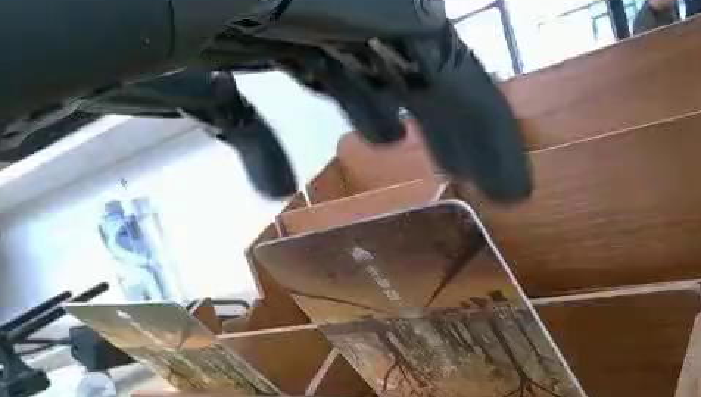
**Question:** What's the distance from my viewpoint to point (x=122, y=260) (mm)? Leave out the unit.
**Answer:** 959

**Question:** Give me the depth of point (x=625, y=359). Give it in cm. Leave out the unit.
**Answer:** 13.9

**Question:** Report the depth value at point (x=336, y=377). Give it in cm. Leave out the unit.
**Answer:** 17.6

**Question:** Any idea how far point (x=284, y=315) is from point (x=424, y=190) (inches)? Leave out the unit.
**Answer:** 3.7

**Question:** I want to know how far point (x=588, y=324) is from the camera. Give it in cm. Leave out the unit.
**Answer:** 13.9

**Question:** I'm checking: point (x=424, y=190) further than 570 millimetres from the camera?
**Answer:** no

